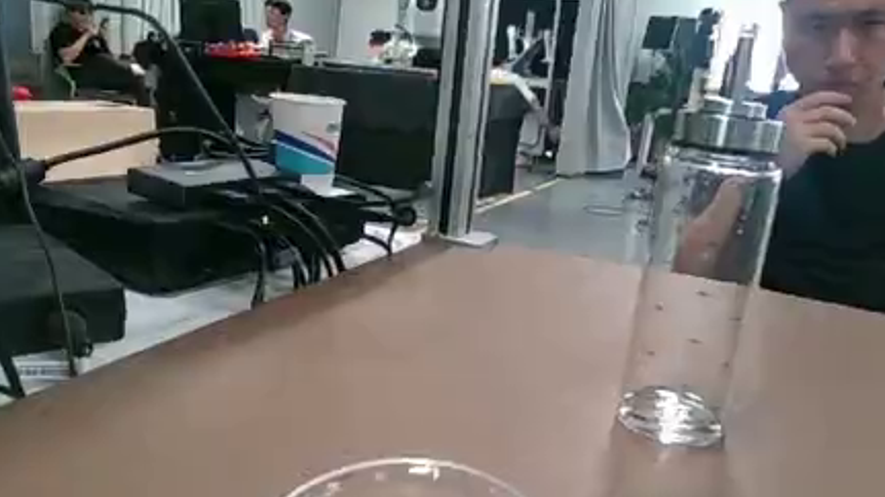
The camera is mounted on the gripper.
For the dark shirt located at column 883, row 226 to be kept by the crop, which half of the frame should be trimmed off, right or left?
left

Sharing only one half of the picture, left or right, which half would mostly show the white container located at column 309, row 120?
left

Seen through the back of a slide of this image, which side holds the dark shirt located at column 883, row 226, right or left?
left

